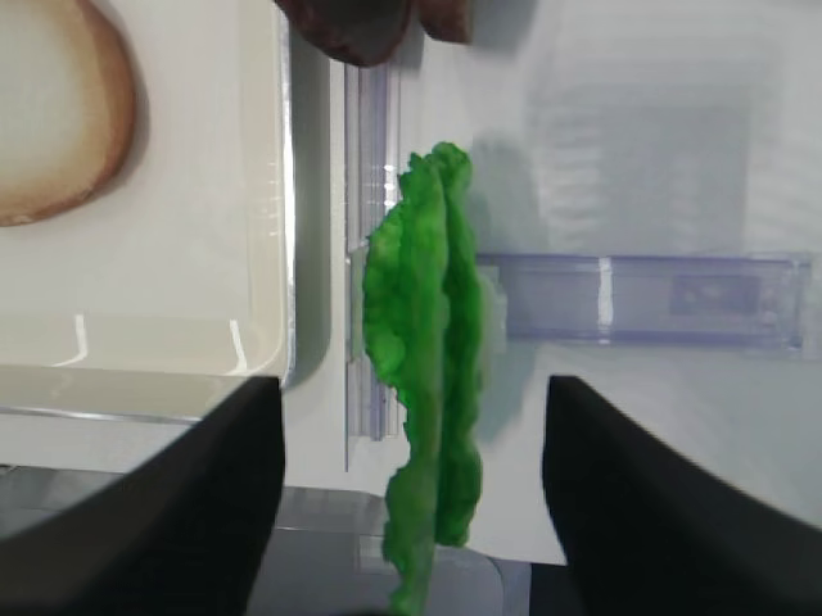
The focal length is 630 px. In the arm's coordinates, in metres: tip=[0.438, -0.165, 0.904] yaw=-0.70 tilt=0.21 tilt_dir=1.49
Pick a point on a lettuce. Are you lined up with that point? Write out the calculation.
Lettuce: pixel (430, 386)
Where the gripper would land: (413, 412)
Offset right in the image ≈ 0.003 m
Offset up in the image ≈ 0.004 m
Image right, in the arm's axes = (cos(yaw), sin(yaw)) = (cos(-0.70), sin(-0.70)) = (0.765, -0.644)
Image up, in the arm's axes = (-sin(yaw), cos(yaw)) = (0.644, 0.765)
Move = offset right * image right + offset up * image up = 0.003 * (0.765, -0.644) + 0.004 * (0.644, 0.765) = (0.005, 0.001) m
New position = tip + move = (0.438, -0.165) + (0.005, 0.001) = (0.443, -0.164) m
Length of the move = sqrt(0.005^2 + 0.001^2) = 0.005 m
Lined up (within 0.02 m)? 0.005 < 0.02, so yes
